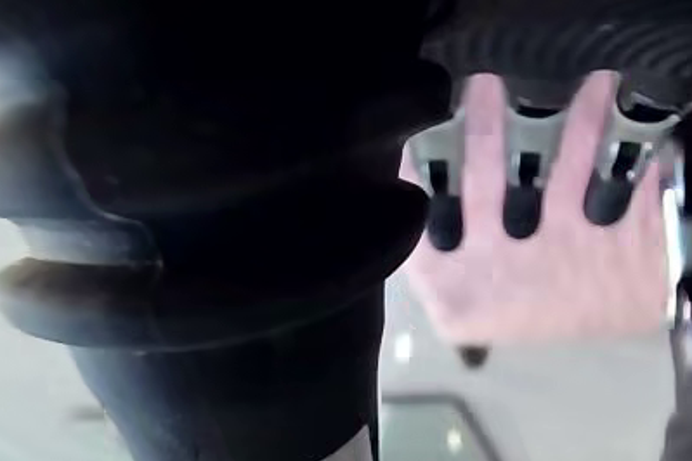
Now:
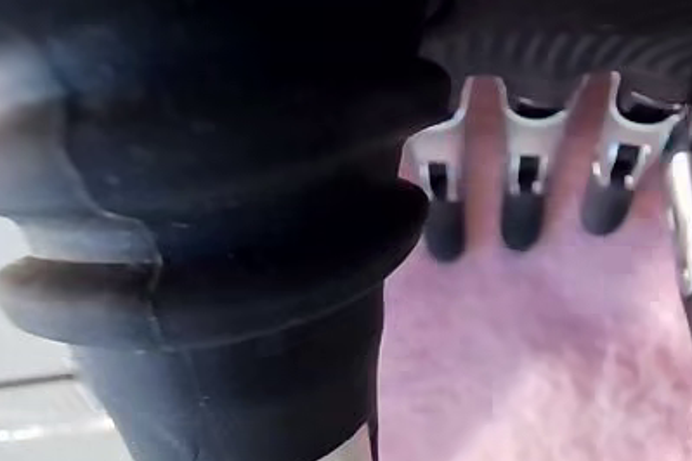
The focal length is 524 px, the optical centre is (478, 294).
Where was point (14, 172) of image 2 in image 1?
on the gripper
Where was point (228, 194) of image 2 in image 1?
on the gripper
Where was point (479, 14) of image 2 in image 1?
on the gripper
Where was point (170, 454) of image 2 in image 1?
on the gripper
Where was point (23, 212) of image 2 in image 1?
on the gripper
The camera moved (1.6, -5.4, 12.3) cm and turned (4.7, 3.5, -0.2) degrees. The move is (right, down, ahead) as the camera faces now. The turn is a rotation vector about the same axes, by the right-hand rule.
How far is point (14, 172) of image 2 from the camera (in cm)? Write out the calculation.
Same point in image 1: it moves with the camera, so can't triangulate
Estimated depth ≈ 4.5 cm
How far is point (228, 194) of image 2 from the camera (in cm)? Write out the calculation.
Same point in image 1: it moves with the camera, so can't triangulate
Estimated depth ≈ 5.0 cm
